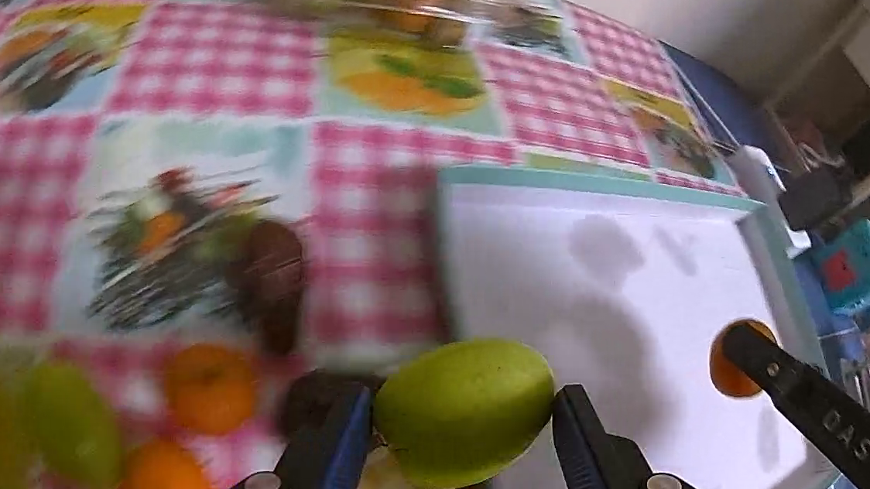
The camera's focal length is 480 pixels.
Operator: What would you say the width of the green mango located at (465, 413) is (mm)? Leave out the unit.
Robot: 46
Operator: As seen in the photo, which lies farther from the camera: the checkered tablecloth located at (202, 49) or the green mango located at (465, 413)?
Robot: checkered tablecloth
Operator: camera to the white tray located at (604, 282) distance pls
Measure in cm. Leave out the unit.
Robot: 27
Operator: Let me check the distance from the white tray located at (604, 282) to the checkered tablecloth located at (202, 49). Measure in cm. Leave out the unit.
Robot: 28
